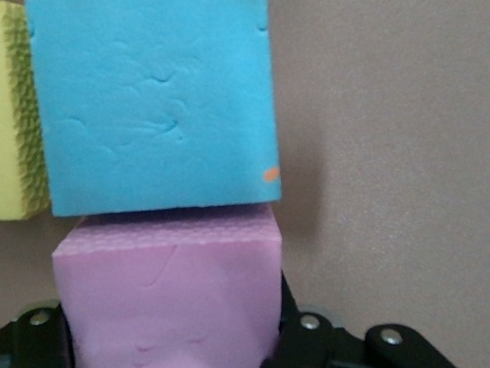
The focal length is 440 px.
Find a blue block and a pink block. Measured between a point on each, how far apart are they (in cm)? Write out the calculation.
Blue block: at (154, 74), depth: about 10.7 cm
Pink block: at (171, 293), depth: about 11.2 cm
Gap in the image plane: about 5.6 cm
Depth gap = 11.2 - 10.7 = 0.5 cm
Distance = sqrt(gap in the image plane^2 + depth gap^2) = sqrt(5.6^2 + 0.5^2) = 5.6 cm
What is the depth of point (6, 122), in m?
0.115
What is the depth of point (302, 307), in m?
0.169
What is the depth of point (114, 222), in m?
0.125
